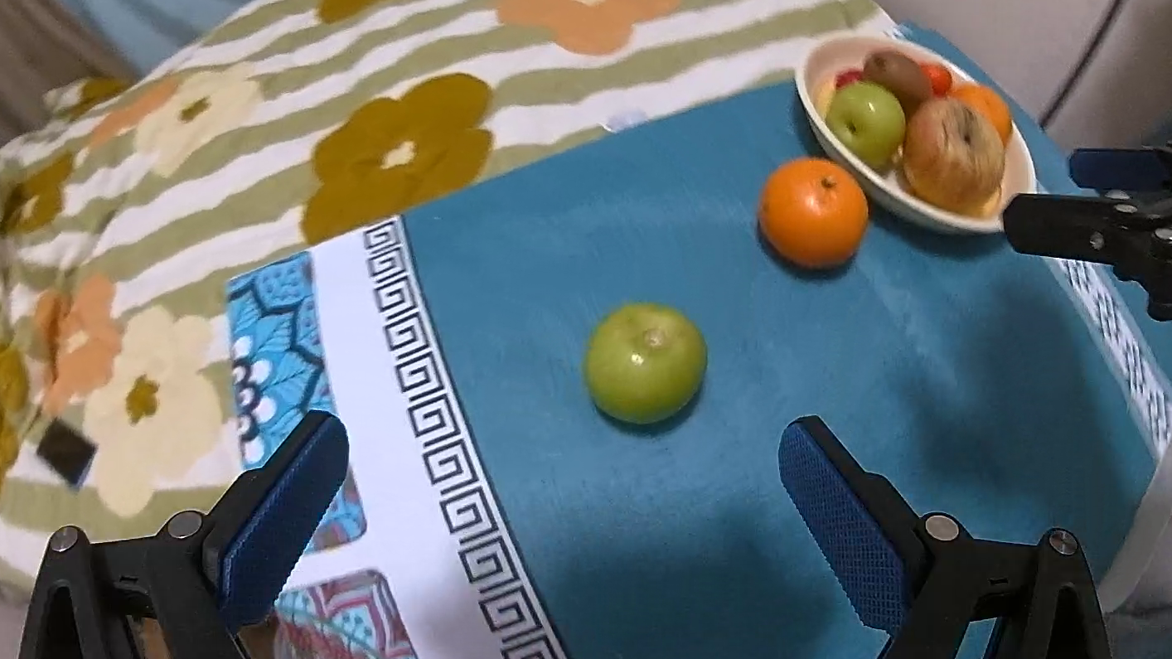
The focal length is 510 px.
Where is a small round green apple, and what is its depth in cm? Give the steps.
Pixel: (646, 363)
Opposite edges: (629, 424), (659, 304)
Size in pixels = sqrt((659 - 629)^2 + (424 - 304)^2) = 124 px
Physical size: about 5.1 cm
Distance from the camera = focal length * physical size / size in pixels = 510 * 5.1 / 124 = 21.0 cm
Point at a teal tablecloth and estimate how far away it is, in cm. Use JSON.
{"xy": [735, 509], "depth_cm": 20.0}
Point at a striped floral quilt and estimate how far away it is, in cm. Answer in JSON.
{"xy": [403, 94], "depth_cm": 64.6}
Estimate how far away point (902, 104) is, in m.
0.262
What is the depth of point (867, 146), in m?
0.259
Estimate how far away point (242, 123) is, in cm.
67.0
